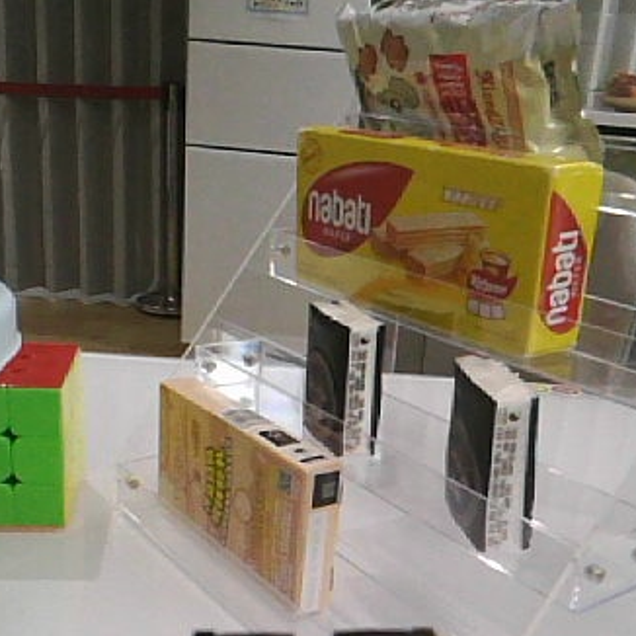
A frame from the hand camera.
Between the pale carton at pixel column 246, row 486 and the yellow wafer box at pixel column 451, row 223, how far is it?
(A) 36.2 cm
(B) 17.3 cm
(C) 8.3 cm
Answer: B
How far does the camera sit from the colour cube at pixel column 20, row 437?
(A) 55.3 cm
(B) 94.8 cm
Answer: A
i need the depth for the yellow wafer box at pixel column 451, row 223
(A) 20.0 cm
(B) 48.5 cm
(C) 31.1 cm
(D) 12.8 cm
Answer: B
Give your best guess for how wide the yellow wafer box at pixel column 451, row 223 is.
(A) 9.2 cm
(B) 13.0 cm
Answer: A
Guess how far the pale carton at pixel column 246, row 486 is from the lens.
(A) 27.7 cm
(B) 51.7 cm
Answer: B
